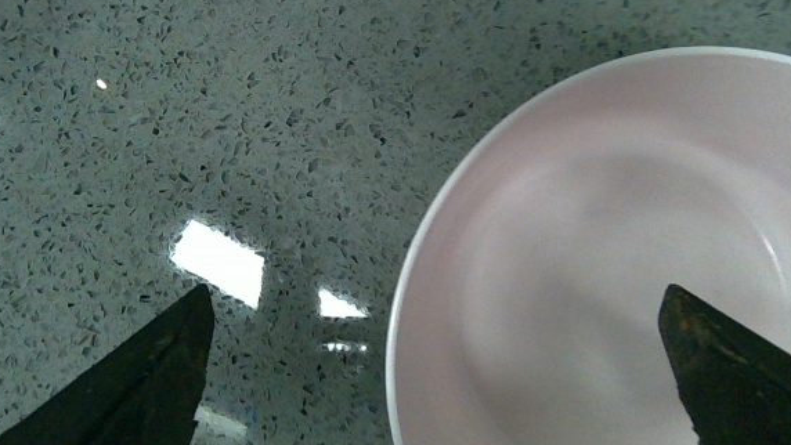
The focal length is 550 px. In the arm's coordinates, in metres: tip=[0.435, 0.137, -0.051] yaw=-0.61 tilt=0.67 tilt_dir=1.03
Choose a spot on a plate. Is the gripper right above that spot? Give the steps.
Plate: pixel (664, 167)
Going straight down, the gripper lands at: (419, 290)
Offset right in the picture ≈ 0.061 m
Offset up in the picture ≈ 0.031 m
Picture right, in the arm's axes = (cos(yaw), sin(yaw)) = (cos(-0.61), sin(-0.61)) = (0.820, -0.573)
Picture up, in the arm's axes = (-sin(yaw), cos(yaw)) = (0.573, 0.820)
Move = offset right × picture right + offset up × picture up = 0.061 × (0.820, -0.573) + 0.031 × (0.573, 0.820) = (0.068, -0.010) m
New position = tip + move = (0.435, 0.137) + (0.068, -0.010) = (0.503, 0.127) m
Distance to move = √(0.068² + (-0.010)²) = 0.069 m
Lined up (within 0.02 m)? 0.069 ≥ 0.02, so no
